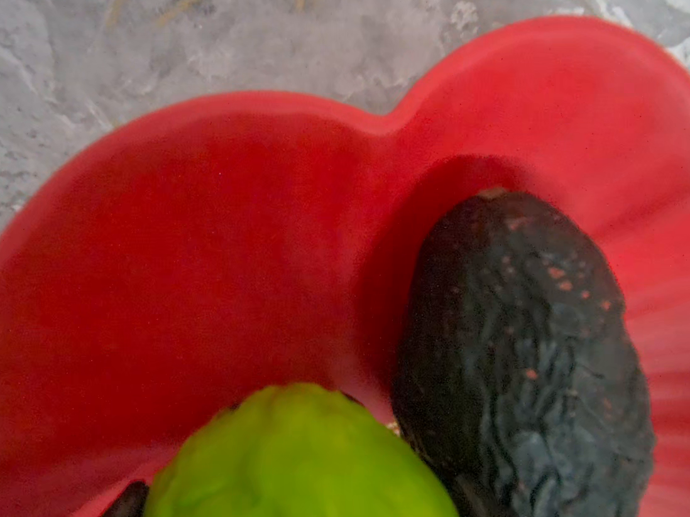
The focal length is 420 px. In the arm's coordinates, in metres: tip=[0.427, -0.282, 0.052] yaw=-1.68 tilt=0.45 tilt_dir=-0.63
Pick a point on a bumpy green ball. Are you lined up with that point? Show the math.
Bumpy green ball: pixel (297, 511)
Where the gripper would land: (267, 427)
Error right in the image ≈ -0.006 m, ignoring height (the point only appears right of the landing spot because of the viewpoint)
Error up in the image ≈ 0.013 m, ignoring height (the point only appears below the landing spot because of the viewpoint)
Image right, in the arm's axes = (cos(yaw), sin(yaw)) = (cos(-1.68), sin(-1.68)) = (-0.109, -0.994)
Image up, in the arm's axes = (-sin(yaw), cos(yaw)) = (0.994, -0.109)
Move = error right × image right + error up × image up = -0.006 × (-0.109, -0.994) + 0.013 × (0.994, -0.109) = (0.014, 0.005) m
Goal = tip + move = (0.427, -0.282) + (0.014, 0.005) = (0.441, -0.277) m
Distance to move = √(0.014² + 0.005²) = 0.015 m
Lined up (within 0.02 m)? 0.015 < 0.02, so yes
